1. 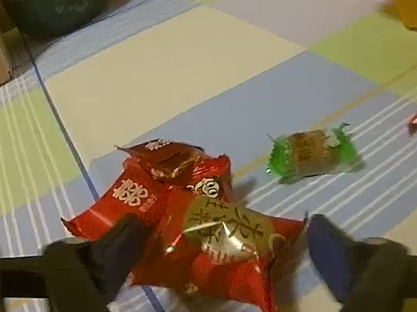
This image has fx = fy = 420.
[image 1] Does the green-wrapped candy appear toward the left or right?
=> Right.
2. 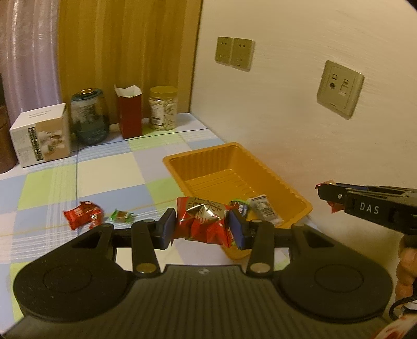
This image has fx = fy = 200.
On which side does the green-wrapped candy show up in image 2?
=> Left.
